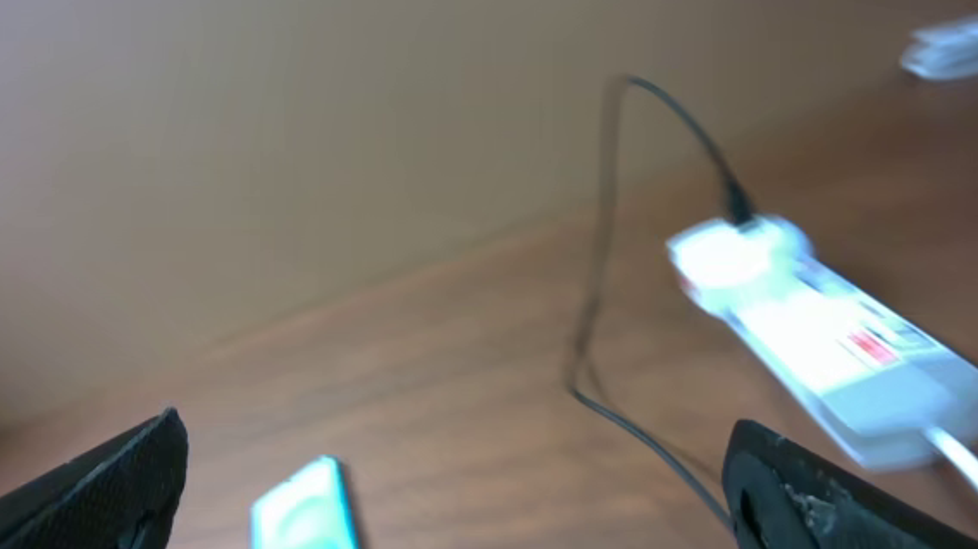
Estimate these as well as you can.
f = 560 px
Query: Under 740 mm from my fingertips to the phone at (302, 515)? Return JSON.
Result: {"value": true}
